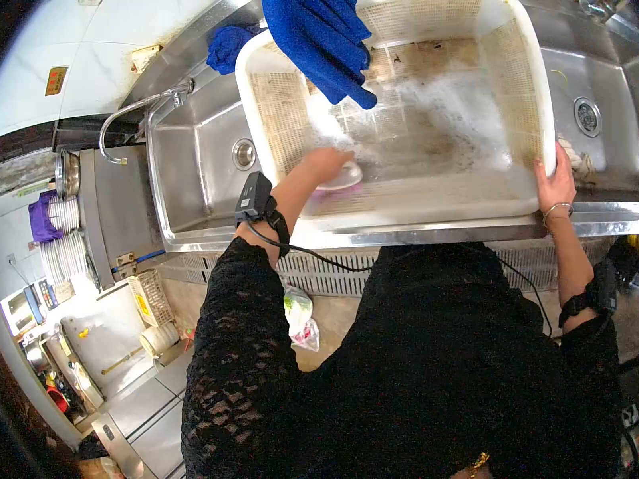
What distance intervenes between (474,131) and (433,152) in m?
0.11

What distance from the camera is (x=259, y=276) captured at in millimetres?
272

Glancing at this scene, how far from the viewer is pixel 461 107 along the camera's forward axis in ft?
1.34

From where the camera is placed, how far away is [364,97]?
1.146 ft

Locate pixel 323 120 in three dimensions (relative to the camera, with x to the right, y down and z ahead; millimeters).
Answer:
(6, -294, 560)

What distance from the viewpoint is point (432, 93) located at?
1.388ft

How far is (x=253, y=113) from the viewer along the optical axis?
0.44 m

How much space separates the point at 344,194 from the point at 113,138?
1786 millimetres

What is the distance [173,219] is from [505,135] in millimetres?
1054

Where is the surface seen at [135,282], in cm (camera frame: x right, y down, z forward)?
(-262.8, 61.1, 275.0)

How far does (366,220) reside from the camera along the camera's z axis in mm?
450

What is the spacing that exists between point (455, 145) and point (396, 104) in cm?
16.1

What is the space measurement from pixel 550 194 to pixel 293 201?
1.395 ft

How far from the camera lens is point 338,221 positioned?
1.556ft

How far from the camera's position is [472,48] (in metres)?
0.34

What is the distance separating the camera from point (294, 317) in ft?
5.50

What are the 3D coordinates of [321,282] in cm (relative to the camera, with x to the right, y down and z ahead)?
(1.1, 29.1, 165.3)
